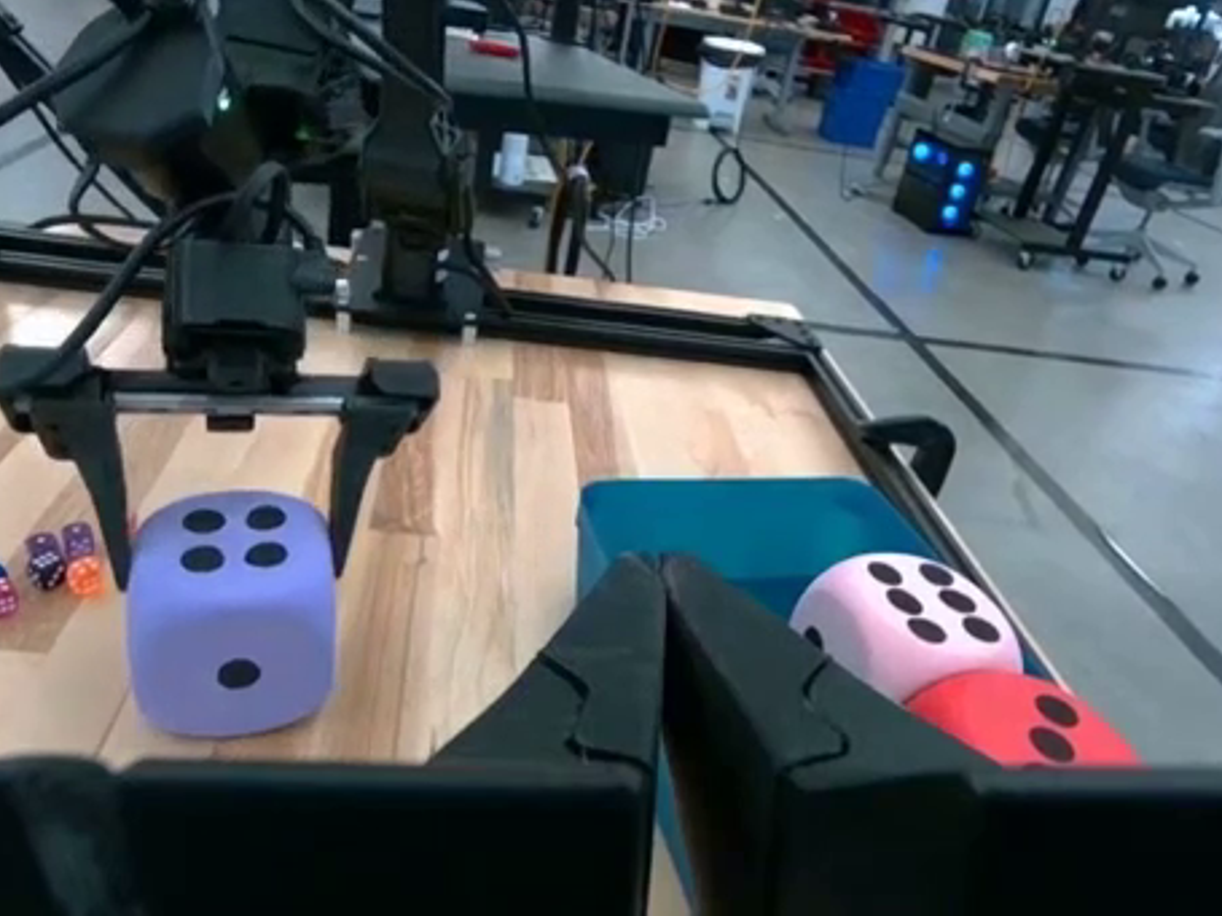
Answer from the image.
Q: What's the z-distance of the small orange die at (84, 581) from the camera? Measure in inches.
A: 17.1 in
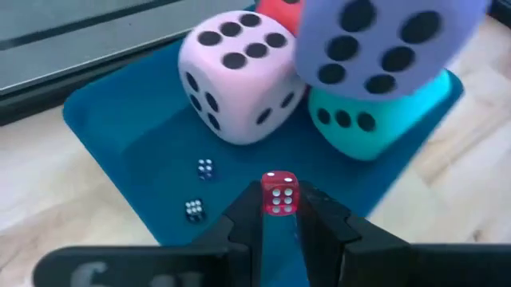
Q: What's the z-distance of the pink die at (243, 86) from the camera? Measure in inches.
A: 6.7 in
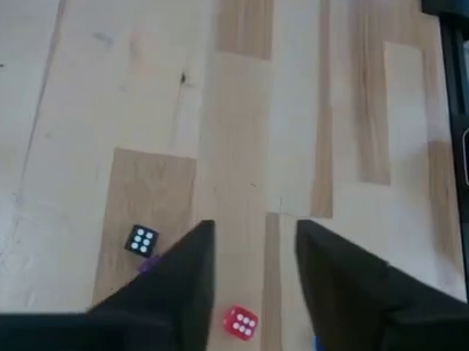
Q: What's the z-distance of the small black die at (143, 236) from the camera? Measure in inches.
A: 7.3 in
